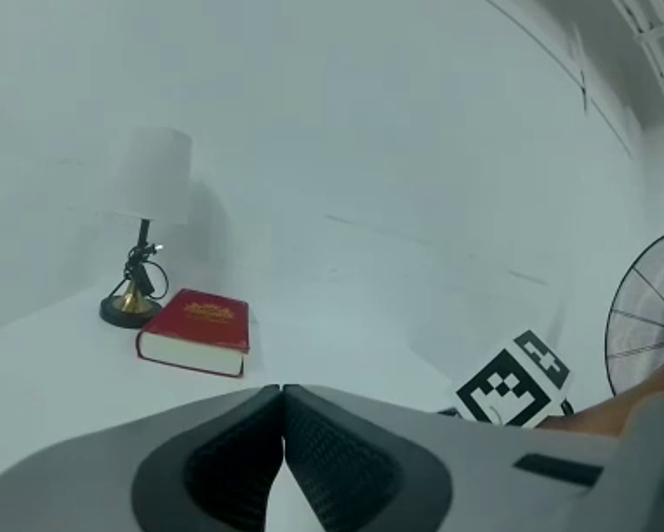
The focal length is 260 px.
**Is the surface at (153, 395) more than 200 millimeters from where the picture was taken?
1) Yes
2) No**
1

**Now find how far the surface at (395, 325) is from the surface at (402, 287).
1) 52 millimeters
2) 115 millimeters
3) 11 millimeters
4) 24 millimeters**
2

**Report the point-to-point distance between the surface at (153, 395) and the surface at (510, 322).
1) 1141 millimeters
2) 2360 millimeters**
1

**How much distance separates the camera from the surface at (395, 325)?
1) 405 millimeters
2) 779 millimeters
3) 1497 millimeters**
2

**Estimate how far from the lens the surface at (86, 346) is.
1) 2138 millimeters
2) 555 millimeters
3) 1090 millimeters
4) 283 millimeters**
4

